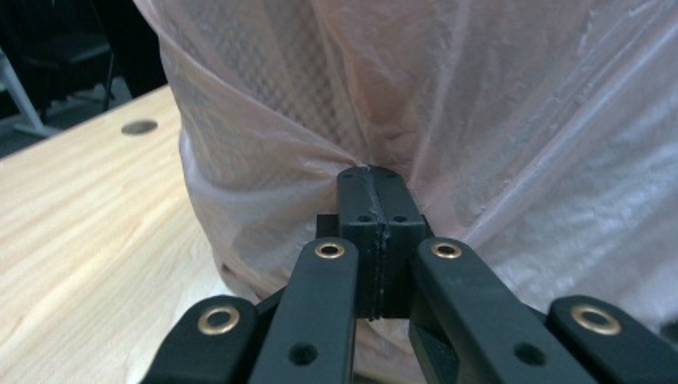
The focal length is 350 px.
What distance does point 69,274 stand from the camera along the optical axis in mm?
287

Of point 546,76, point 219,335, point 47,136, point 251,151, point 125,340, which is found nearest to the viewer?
point 219,335

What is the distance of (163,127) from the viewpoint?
1.672 feet

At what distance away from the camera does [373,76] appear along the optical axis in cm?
12.1

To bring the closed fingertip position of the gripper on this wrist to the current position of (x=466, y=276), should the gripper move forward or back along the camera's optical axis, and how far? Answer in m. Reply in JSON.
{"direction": "back", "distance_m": 0.045}

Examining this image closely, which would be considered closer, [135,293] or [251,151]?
[251,151]

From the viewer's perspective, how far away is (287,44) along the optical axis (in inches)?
4.85

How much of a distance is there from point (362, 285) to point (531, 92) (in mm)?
88

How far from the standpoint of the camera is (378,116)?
0.427ft

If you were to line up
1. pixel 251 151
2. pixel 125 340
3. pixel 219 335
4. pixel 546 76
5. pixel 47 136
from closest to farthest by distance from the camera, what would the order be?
pixel 219 335
pixel 546 76
pixel 251 151
pixel 125 340
pixel 47 136

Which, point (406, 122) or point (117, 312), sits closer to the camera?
point (406, 122)

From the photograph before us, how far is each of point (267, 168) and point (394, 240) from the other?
0.071 metres

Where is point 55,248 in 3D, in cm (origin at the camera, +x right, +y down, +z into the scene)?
(-25.4, 5.2, 30.9)

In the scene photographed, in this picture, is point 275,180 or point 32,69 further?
point 32,69

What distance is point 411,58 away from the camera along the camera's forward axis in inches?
4.60

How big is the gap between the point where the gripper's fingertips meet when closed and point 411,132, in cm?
3.8

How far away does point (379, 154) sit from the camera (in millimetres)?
127

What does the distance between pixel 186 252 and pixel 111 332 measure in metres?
0.084

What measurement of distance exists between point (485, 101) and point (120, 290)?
29.6cm

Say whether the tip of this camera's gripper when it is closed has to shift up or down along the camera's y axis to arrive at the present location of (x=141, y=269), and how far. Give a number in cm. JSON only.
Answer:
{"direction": "down", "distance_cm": 6.0}

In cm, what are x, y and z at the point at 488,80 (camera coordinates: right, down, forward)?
(5.2, -3.8, 11.8)

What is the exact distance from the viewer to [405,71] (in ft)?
0.392

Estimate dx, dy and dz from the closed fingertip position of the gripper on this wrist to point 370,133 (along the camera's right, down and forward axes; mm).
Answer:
(1, -27, 9)

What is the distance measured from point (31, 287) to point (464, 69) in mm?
350

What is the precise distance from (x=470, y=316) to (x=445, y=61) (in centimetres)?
8.9

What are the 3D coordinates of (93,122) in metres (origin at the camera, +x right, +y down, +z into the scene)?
(-0.364, -0.103, 0.513)

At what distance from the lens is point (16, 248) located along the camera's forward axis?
30.7 centimetres
